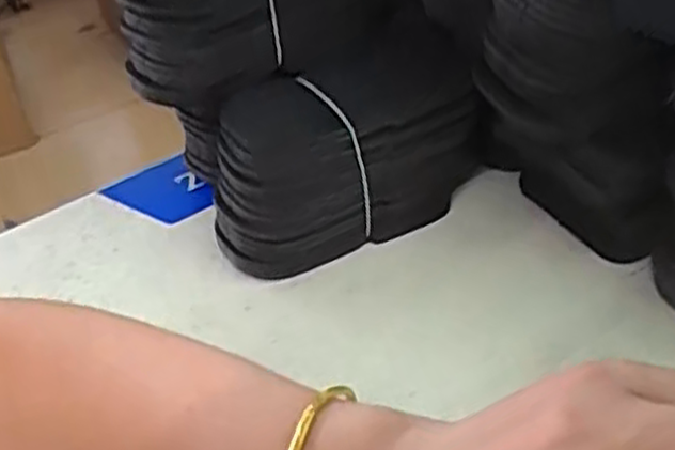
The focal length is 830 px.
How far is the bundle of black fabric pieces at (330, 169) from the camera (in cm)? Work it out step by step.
Opposite edges: (215, 209), (478, 102)
Actual size ≈ 18.3 cm
Size in the image = √((478 - 215)² + (209 - 102)²) = 284 px
Depth = focal length × actual size / size in the image = 830 × 18.3 / 284 = 53.5 cm
